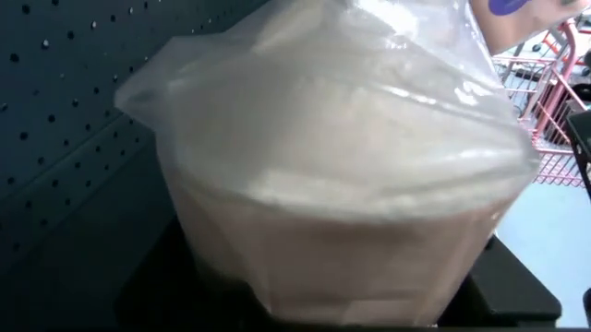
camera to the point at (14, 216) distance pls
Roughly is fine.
9 inches
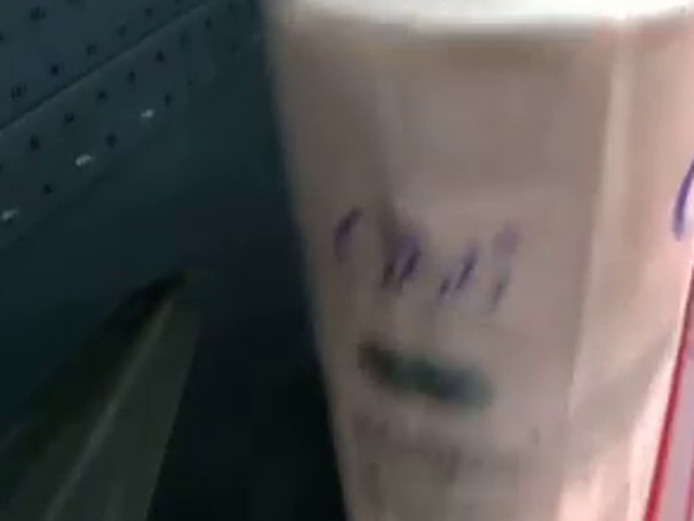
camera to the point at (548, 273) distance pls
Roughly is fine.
5 inches
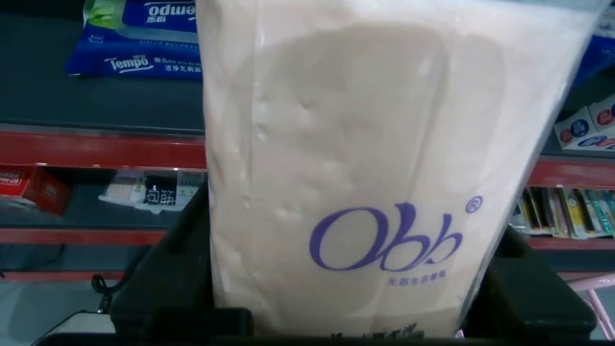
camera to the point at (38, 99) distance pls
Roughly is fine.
12 inches
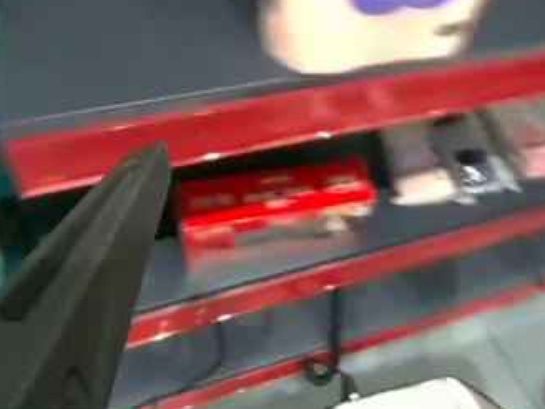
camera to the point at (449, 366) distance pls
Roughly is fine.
50 inches
